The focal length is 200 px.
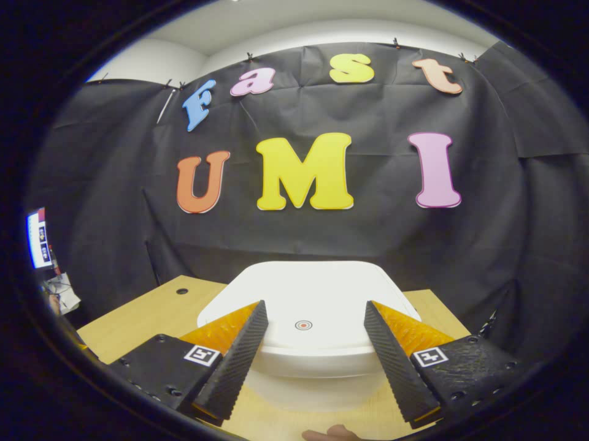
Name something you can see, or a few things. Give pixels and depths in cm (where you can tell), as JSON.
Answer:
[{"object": "black cloth wall", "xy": [354, 226], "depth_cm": 62.6}, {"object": "lid", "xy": [308, 300]}, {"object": "monitor", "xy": [39, 237]}]

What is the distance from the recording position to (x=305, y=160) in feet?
2.152

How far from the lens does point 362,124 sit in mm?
587

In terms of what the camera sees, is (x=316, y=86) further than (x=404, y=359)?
Yes

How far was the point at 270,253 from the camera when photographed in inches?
28.33

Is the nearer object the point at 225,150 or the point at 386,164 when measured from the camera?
the point at 386,164

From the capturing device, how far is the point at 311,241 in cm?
67.5

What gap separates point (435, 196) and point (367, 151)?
0.284 m

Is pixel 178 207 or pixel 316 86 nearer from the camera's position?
pixel 316 86

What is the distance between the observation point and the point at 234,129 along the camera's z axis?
0.732 m

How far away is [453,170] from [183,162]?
44.28 inches

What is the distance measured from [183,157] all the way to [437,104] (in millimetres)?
1140

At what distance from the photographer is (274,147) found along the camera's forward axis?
682 millimetres

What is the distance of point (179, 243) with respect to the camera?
828 millimetres

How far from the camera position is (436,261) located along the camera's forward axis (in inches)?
21.54

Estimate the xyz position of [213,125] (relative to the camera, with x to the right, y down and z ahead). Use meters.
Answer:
(-0.398, -0.506, 0.756)

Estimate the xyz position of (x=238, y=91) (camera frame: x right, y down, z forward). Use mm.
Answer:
(-300, -708, 717)

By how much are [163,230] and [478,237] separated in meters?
1.408
